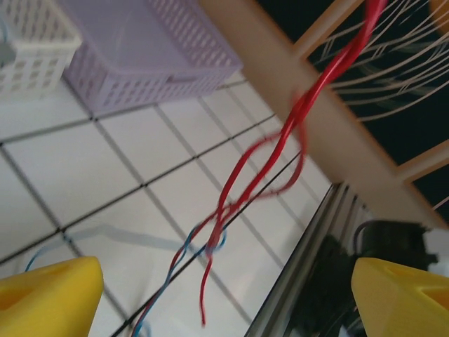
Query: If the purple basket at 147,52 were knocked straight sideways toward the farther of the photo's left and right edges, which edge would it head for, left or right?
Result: right
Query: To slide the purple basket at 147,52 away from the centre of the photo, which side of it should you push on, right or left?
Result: right
